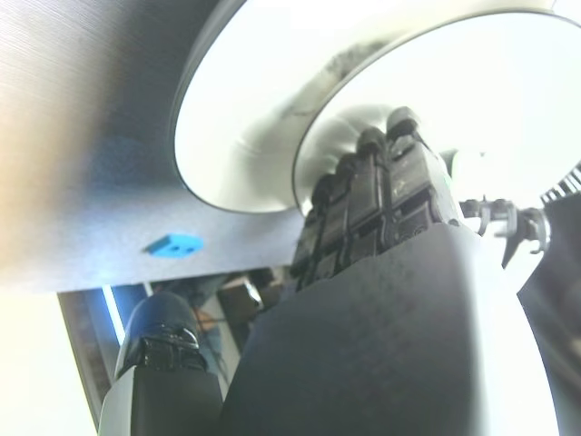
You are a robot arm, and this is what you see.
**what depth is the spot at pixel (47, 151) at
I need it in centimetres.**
About 11.4 cm.

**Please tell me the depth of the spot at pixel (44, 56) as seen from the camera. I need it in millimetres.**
It's 84 mm away.

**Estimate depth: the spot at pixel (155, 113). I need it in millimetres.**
Looks like 124 mm.

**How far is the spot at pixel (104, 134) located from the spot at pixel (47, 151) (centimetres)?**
Roughly 2.1 cm in a straight line.

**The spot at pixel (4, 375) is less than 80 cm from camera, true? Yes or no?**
yes

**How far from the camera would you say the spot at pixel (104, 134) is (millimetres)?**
Looks like 121 mm.

